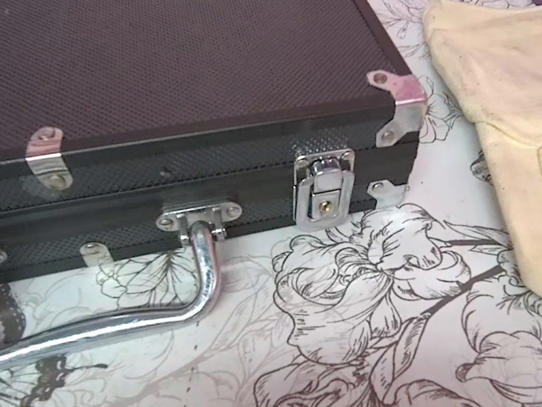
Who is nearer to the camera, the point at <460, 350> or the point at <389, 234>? the point at <460, 350>
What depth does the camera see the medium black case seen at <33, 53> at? roughly 222 millimeters
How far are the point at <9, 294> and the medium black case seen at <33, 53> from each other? roughly 99 millimeters
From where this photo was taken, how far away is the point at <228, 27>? roughly 230 millimeters
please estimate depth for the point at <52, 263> roughly 212 millimeters
